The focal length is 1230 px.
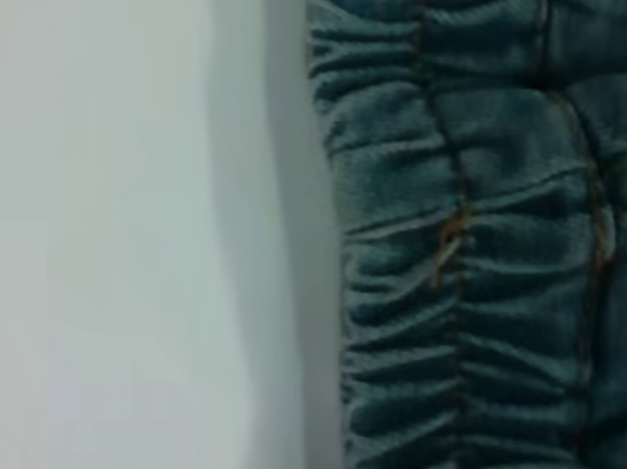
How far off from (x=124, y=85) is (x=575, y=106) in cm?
7.4

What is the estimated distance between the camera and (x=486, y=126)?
20.0 cm

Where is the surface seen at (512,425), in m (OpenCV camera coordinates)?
(0.033, 0.032, 0.205)

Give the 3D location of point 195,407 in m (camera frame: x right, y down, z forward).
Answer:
(-0.018, 0.027, 0.191)

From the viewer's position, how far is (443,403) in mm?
201

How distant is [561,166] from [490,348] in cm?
3.2

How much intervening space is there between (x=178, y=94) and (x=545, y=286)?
0.07m

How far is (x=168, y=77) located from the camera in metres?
0.19

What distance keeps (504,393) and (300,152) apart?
0.171ft

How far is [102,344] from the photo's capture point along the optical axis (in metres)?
0.18

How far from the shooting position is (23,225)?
0.18 meters

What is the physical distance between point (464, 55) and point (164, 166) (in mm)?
54

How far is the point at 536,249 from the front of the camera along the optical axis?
201 millimetres

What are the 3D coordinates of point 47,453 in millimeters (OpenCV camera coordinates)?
(-39, 32, 180)

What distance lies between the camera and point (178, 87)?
193mm

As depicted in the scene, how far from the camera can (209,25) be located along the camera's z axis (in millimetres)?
196

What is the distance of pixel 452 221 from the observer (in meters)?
0.20
